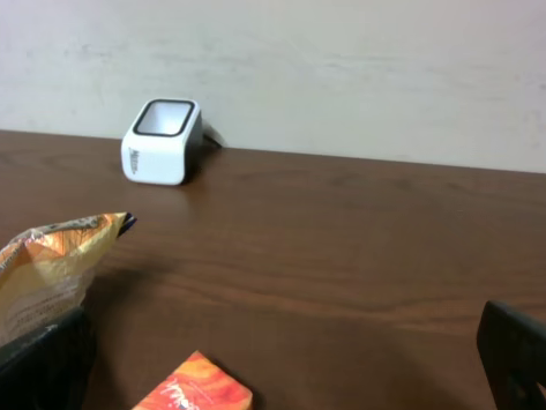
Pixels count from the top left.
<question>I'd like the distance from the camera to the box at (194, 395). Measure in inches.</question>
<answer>9.1 inches</answer>
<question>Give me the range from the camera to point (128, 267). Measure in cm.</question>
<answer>36.3 centimeters</answer>
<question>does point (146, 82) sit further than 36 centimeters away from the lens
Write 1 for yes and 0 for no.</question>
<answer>1</answer>
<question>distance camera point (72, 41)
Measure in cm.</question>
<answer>57.4 centimeters</answer>
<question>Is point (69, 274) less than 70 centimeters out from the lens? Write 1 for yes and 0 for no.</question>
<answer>1</answer>
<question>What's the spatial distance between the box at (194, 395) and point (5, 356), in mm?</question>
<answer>188 millimeters</answer>
